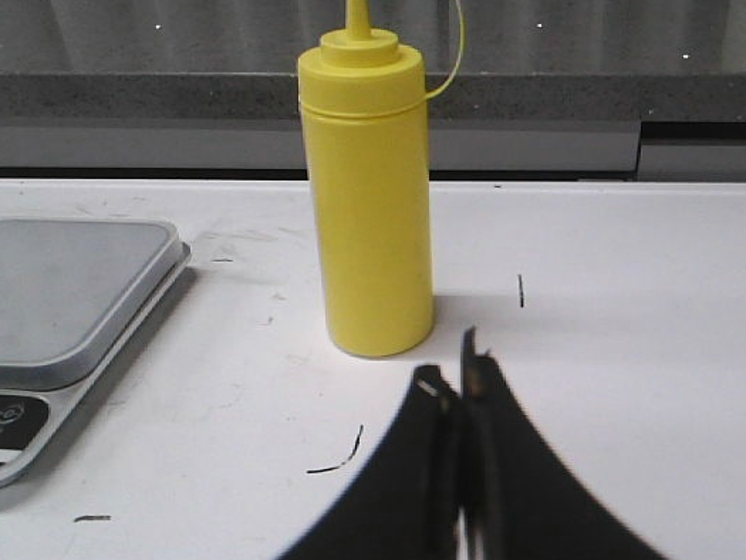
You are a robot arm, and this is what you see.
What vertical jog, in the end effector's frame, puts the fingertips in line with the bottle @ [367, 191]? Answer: Down by 34 millimeters.
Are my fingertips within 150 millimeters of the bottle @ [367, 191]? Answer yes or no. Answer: No.
